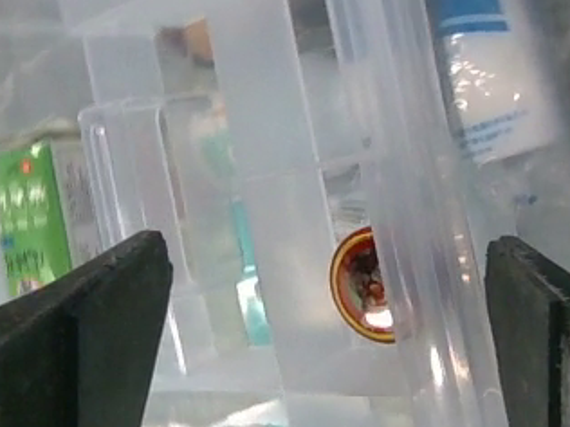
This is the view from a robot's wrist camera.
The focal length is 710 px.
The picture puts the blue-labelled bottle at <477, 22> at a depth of 183 millimetres.
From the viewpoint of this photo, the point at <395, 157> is 144 millimetres away.
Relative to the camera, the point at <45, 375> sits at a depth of 93 millimetres.
